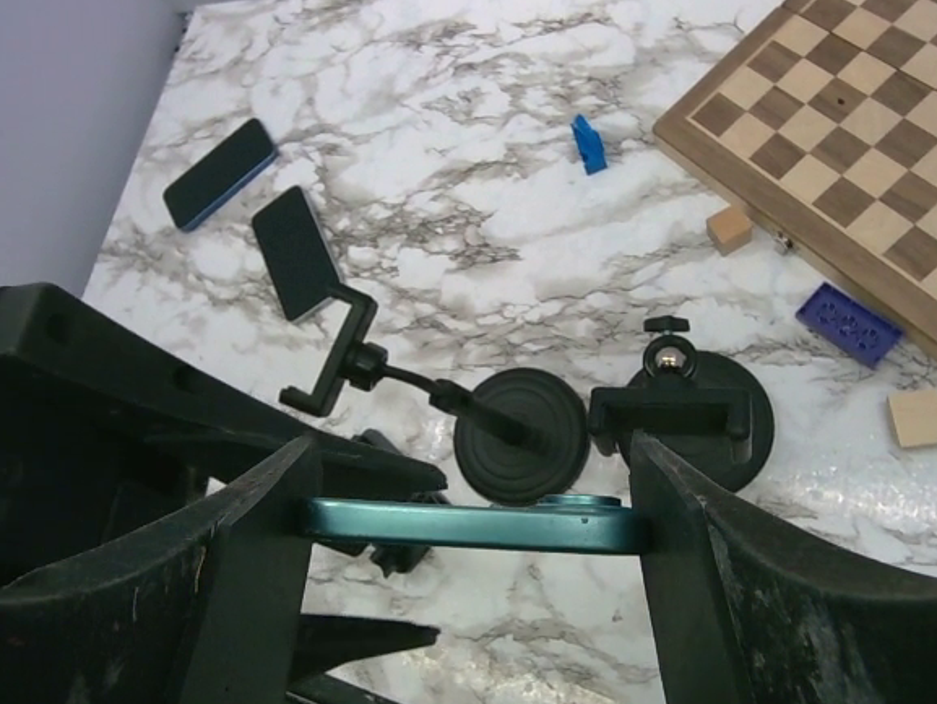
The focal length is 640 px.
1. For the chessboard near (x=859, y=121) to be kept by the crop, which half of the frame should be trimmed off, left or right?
left
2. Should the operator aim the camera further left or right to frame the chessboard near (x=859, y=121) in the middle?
right
